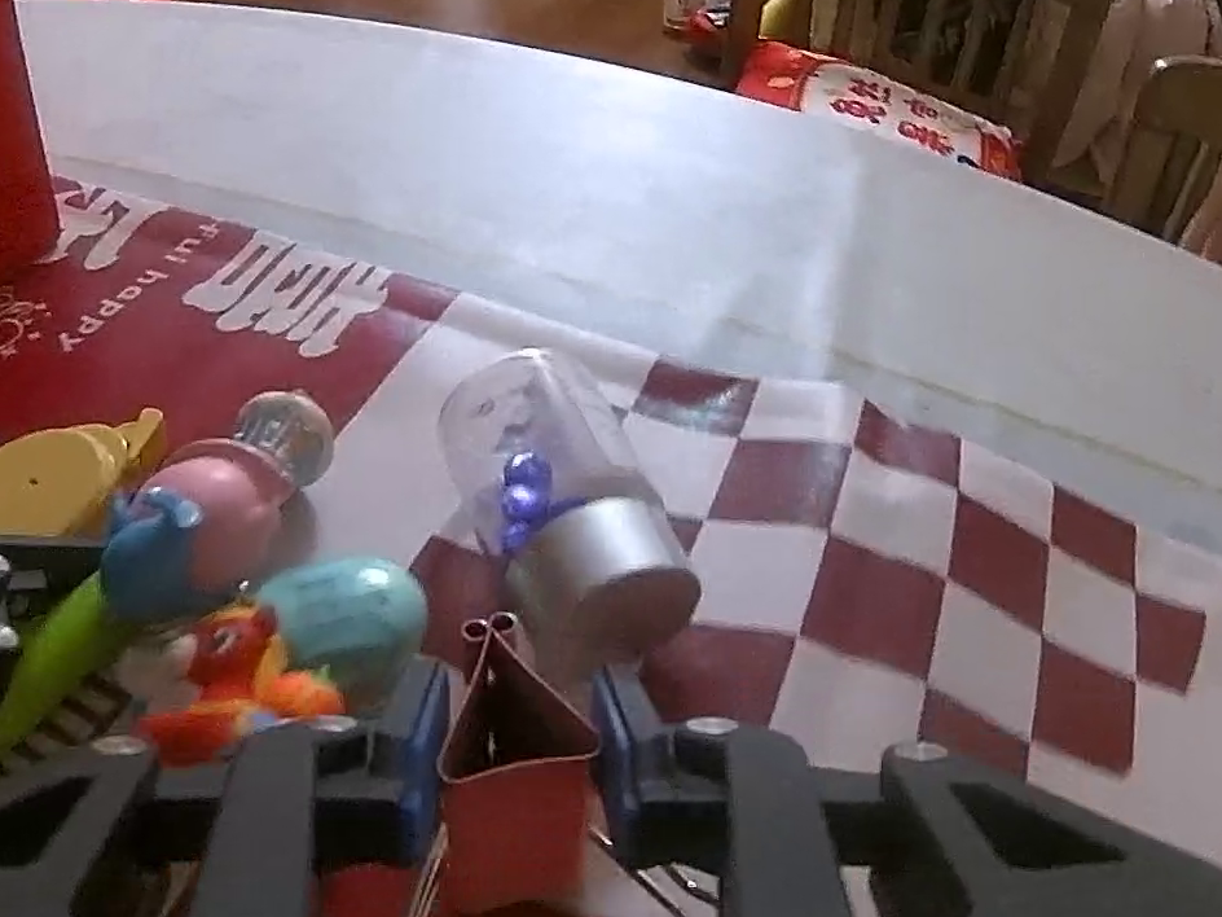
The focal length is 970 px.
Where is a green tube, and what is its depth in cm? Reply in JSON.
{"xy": [79, 640], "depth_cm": 19.1}
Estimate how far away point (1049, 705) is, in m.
0.208
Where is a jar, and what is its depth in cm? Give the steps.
Pixel: (554, 494)
Opposite edges: (487, 552), (641, 469)
Size in the image = sqrt((641 - 487)^2 + (552 - 469)^2) = 175 px
True size: about 4.2 cm
Distance = focal length * true size / size in the image = 970 * 4.2 / 175 = 23.3 cm
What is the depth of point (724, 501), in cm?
24.7
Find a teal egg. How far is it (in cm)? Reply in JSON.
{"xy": [352, 617], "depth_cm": 19.6}
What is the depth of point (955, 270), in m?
0.347
